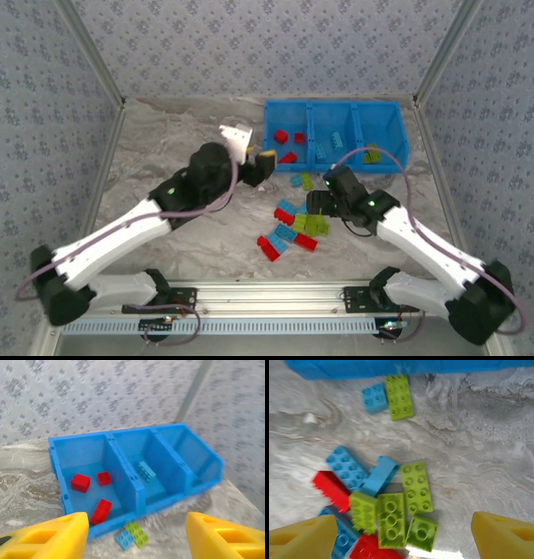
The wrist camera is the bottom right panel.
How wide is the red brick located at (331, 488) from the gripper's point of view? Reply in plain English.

A gripper closing on the red brick located at (331, 488) needs an opening of about 2.5 cm.

